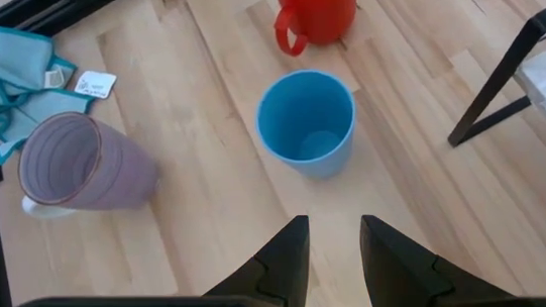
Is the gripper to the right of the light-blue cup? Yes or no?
yes
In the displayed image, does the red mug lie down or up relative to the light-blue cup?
up
